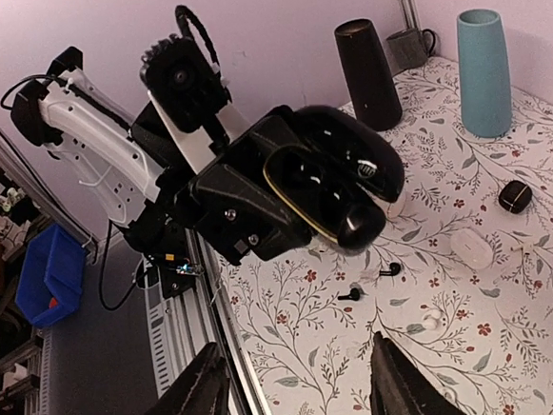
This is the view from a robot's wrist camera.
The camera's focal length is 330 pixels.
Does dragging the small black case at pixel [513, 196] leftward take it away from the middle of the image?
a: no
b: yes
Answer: a
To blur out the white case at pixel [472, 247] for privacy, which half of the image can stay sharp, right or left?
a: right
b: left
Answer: b
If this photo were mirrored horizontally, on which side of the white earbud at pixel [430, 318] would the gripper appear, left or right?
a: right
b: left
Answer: a
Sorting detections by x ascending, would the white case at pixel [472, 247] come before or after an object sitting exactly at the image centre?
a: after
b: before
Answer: a
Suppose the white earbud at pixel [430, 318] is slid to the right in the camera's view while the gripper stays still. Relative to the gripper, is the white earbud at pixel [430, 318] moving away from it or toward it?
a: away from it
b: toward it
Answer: a
